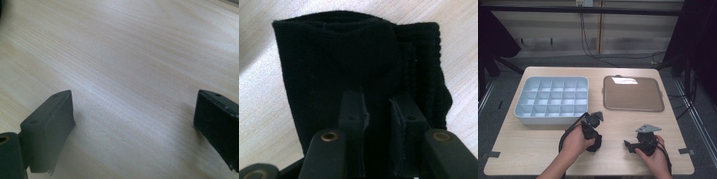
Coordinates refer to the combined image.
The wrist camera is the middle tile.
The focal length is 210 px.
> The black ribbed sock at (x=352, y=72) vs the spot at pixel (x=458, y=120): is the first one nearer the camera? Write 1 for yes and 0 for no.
1
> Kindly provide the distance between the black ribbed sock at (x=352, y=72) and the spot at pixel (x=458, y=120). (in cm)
8.5 cm
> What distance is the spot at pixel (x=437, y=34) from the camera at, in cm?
9.8 cm
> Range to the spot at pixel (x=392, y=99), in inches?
3.7 in
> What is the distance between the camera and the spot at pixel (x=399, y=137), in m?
0.081 m
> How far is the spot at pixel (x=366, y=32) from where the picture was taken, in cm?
8.8 cm
